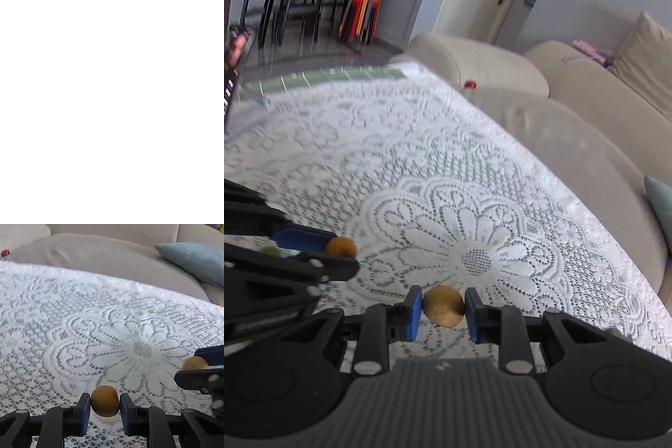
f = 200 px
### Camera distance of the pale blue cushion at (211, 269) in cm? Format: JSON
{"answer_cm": 66.1}

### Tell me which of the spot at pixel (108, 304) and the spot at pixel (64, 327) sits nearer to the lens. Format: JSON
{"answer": "spot at pixel (64, 327)"}

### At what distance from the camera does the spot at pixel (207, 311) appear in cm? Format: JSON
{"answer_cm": 46.5}

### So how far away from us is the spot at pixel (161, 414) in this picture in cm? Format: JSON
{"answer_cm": 9.5}

